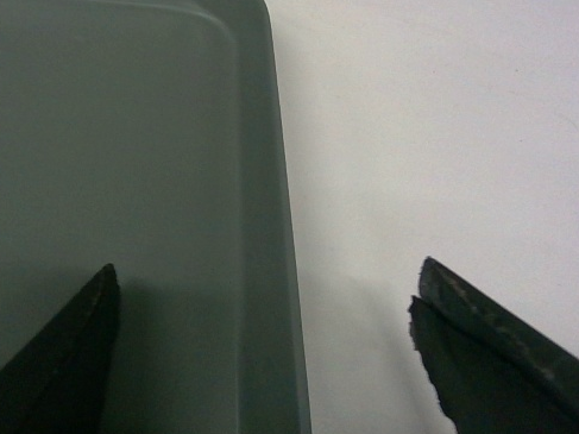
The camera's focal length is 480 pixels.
Q: How much reach is still needed along the approach axis to get level with the tray?
A: roughly 2 in
Q: the move, not forward, that aims the claw at the tray?
A: left 2 in; up 1 in
